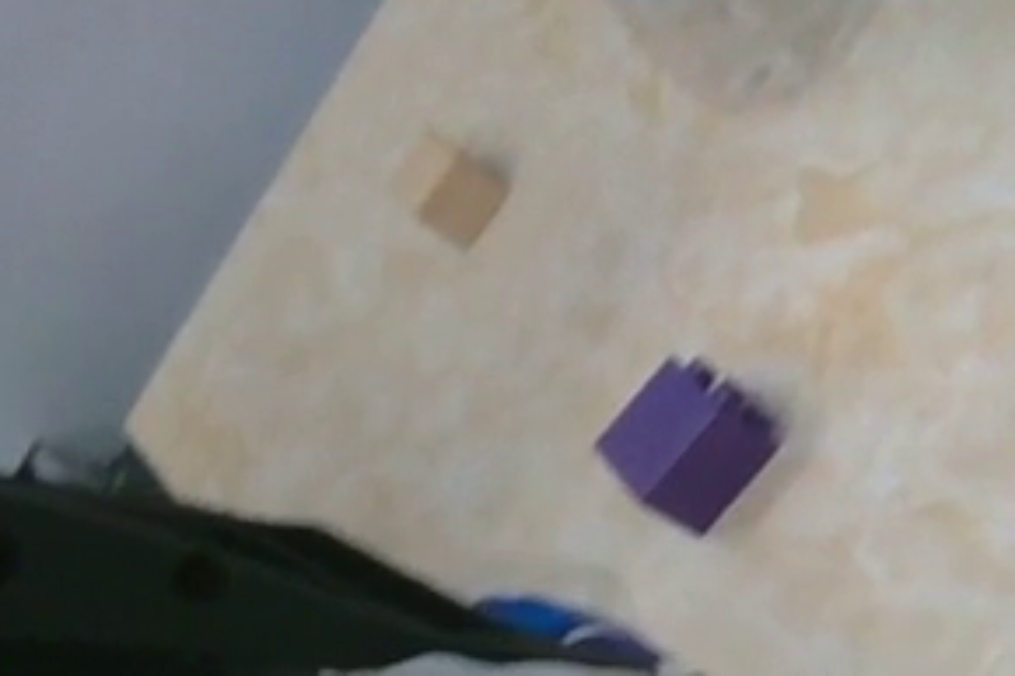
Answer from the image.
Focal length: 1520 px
Question: For a two-finger grasp, how wide is the purple cube? In centimeters, please.
Answer: It measures about 4.3 cm.

Question: How far off is the purple cube from whoever took this picture? In centimeters, please.
Answer: Its depth is about 45.0 cm.

